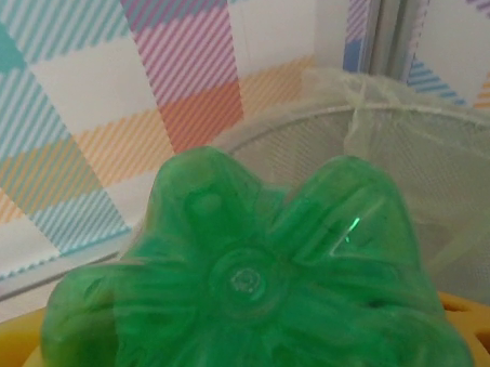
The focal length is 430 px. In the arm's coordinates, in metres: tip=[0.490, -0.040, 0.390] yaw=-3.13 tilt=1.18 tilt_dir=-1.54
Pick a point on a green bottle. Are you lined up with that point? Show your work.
Green bottle: at (259, 283)
Where the gripper would land, going straight down: (260, 314)
Error right in the image ≈ 0.001 m
Error up in the image ≈ -0.007 m (measured parallel to the ground, though from here the point appears above the landing spot)
Image right, in the arm's axes = (cos(yaw), sin(yaw)) = (cos(-3.13), sin(-3.13)) = (-1.000, -0.012)
Image up, in the arm's axes = (-sin(yaw), cos(yaw)) = (0.012, -1.000)
Move = error right · image right + error up · image up = 0.001 · (-1.000, -0.012) + (-0.007) · (0.012, -1.000) = (-0.001, 0.007) m
Target = tip + move = (0.490, -0.040) + (-0.001, 0.007) = (0.489, -0.033) m
Distance to move = √((-0.001)² + 0.007²) = 0.007 m
Lined up (within 0.02 m)? 0.007 < 0.02, so yes
